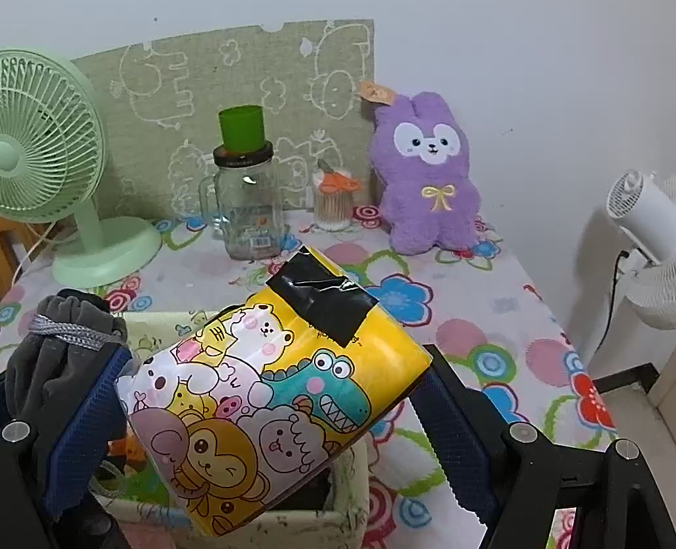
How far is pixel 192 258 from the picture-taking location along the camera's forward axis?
0.518 metres

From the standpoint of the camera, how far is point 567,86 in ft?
1.798

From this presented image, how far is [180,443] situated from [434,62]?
0.581 meters

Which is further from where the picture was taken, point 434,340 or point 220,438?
point 434,340

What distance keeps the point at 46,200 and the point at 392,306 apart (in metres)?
0.402

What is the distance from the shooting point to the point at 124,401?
9.3cm

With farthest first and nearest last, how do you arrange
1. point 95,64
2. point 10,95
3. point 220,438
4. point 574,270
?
point 574,270
point 95,64
point 10,95
point 220,438

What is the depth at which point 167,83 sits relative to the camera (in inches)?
19.47

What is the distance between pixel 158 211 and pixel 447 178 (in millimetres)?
451

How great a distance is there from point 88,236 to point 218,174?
0.712ft

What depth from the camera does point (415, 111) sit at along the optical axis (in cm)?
52.0

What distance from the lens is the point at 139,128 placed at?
52.7cm

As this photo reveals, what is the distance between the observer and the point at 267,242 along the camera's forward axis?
0.499 metres

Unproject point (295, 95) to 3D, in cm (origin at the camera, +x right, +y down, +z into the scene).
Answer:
(-5.5, -25.4, 53.1)

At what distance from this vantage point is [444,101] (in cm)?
52.9

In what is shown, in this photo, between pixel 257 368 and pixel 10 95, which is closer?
pixel 257 368

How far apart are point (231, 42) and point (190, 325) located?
0.410 metres

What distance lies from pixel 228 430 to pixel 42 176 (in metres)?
0.393

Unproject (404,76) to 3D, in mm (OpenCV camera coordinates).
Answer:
(105, -281, 527)

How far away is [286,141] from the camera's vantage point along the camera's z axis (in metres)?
0.569

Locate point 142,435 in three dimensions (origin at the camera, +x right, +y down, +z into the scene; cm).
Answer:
(-4.9, 4.3, 9.0)

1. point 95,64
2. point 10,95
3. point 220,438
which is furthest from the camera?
point 95,64
